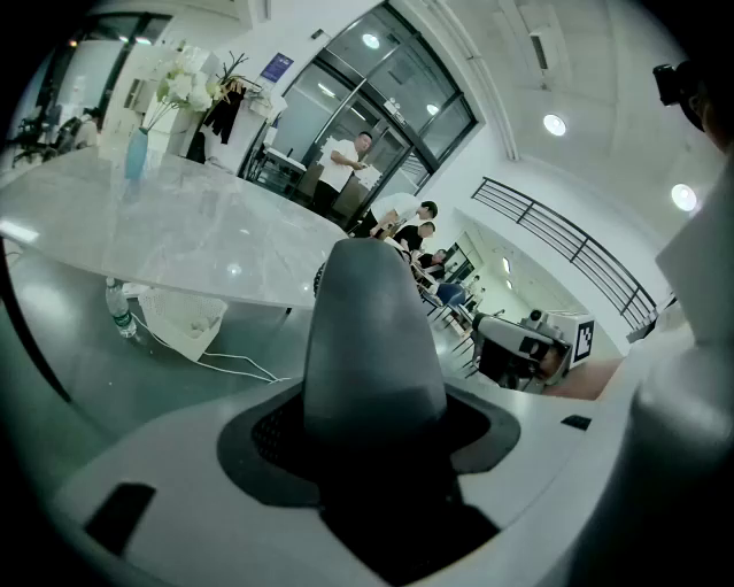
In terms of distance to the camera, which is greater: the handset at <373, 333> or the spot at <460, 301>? That's the spot at <460, 301>.
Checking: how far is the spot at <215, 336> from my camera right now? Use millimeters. I'd estimate 756 mm.
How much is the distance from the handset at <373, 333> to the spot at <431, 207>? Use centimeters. 245.4 cm or so.
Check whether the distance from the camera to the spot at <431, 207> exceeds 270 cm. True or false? false
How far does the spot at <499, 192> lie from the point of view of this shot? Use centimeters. Roughly 337.4 cm from the viewpoint.
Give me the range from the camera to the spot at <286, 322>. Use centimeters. 115.4 cm.
